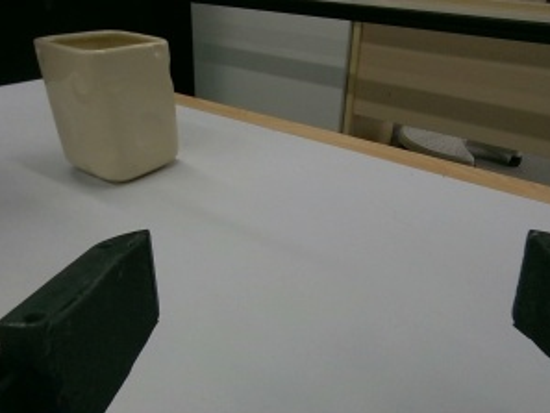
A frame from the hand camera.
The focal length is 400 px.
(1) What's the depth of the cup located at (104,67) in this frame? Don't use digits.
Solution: Twenty-nine centimetres.
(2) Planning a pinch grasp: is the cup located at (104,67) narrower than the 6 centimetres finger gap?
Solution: No.
